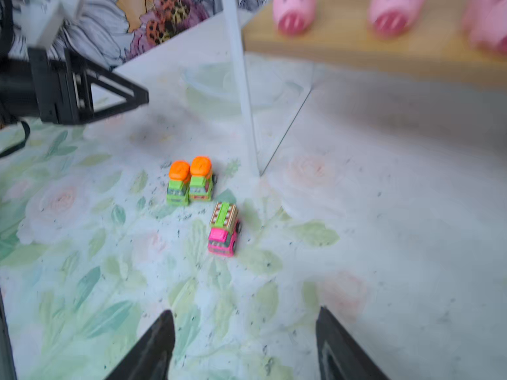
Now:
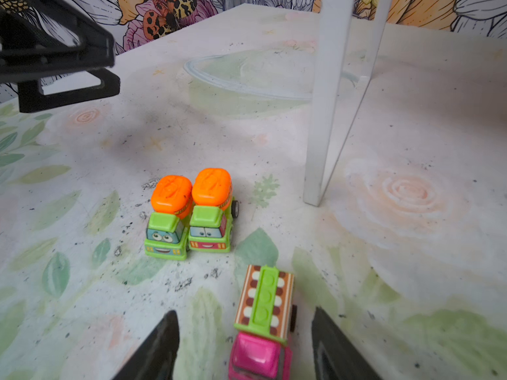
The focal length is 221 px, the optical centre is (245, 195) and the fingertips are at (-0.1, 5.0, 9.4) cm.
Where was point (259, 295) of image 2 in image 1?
[220, 213]
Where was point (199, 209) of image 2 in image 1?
[194, 177]
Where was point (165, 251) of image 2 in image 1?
[177, 200]
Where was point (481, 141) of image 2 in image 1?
[361, 136]
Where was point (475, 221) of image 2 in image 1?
[339, 181]
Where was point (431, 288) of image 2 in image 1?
[306, 214]
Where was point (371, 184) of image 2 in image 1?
[292, 163]
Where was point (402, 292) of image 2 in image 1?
[292, 216]
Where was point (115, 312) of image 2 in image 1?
[153, 230]
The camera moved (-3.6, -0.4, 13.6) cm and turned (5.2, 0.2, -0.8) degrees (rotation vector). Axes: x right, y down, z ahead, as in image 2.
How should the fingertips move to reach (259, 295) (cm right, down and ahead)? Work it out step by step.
Same point in image 1: (220, 213)
Lens distortion: small, but non-square pixels can throw off triangulation
Depth by eye ~ 10.7 cm
Right of the camera ~ 0.7 cm
Down from the camera ~ 4.5 cm
Offset = (right, down, depth) - fingertips = (0.7, 4.5, 10.7) - (-0.1, 5.0, 9.4) = (0.8, -0.5, 1.3) cm
Would closing now pinch that exact spot? maybe
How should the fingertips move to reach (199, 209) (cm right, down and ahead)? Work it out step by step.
Same point in image 1: (194, 177)
Lens distortion: small, but non-square pixels can throw off triangulation
Depth by eye ~ 14.4 cm
Right of the camera = (x - centre x) * depth / focal length = (199 - 245) * 14.4 / 221 = -3.0 cm
Down from the camera = (y - centre y) * depth / focal length = (209 - 195) * 14.4 / 221 = 0.9 cm
Offset = (right, down, depth) - fingertips = (-3.0, 0.9, 14.4) - (-0.1, 5.0, 9.4) = (-2.9, -4.1, 5.0) cm
Would closing now pinch that exact spot? no
